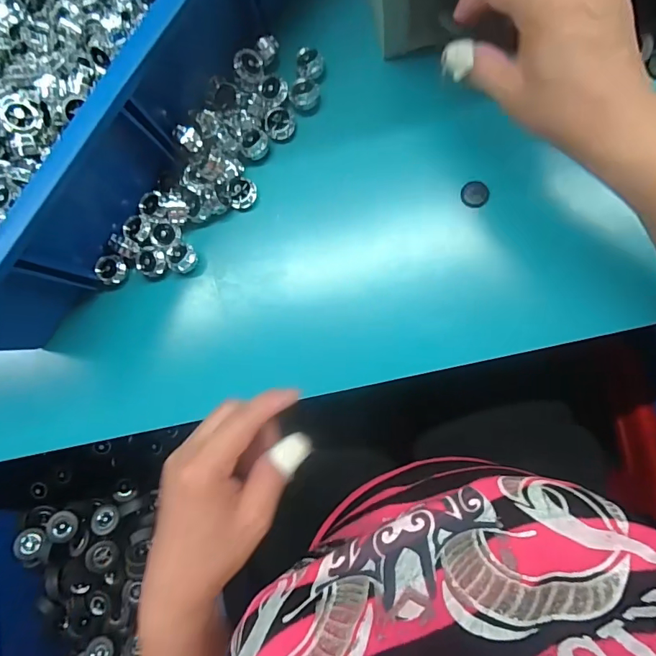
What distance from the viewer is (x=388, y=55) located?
37.5 centimetres

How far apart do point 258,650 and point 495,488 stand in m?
0.163

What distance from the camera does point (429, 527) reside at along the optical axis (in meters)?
0.266

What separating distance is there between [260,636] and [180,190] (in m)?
0.322

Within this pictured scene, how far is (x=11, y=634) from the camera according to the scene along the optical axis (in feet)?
1.825

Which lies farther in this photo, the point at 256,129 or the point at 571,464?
the point at 571,464

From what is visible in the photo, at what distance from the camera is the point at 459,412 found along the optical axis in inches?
21.34

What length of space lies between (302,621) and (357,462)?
0.318 meters

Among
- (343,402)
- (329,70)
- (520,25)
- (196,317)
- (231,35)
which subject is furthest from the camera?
(343,402)

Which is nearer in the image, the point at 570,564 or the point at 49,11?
the point at 570,564

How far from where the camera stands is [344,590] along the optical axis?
0.249 m

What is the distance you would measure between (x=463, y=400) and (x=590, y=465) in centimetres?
14.5

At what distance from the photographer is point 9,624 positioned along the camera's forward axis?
0.555m

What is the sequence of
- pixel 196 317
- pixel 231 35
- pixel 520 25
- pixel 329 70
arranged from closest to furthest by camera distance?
1. pixel 520 25
2. pixel 231 35
3. pixel 329 70
4. pixel 196 317

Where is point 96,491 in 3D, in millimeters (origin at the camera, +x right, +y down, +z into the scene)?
(-316, 223, 605)

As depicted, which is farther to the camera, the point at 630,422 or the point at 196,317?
the point at 630,422

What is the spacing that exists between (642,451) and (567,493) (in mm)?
434

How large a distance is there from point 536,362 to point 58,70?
0.567m

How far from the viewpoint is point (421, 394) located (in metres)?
0.551

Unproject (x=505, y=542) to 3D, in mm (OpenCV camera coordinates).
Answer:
(91, 111, 229)

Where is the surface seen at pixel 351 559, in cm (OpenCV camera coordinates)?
(1.5, 14.4, 27.6)

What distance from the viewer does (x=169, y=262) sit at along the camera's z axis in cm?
36.5

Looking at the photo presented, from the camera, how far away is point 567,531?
0.223 m
